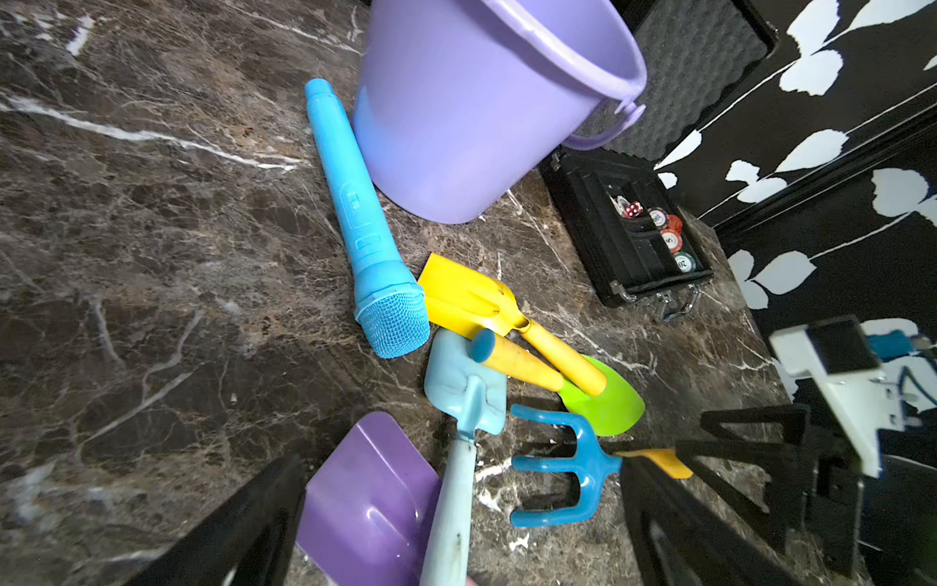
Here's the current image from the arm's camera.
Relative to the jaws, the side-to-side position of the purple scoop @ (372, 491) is 5.1 cm left.
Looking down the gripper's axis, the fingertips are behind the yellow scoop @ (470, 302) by 17.3 cm.
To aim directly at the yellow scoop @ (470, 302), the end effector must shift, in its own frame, down.
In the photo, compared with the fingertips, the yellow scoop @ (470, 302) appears higher.
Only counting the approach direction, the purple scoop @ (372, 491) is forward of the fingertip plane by 5.7 cm.
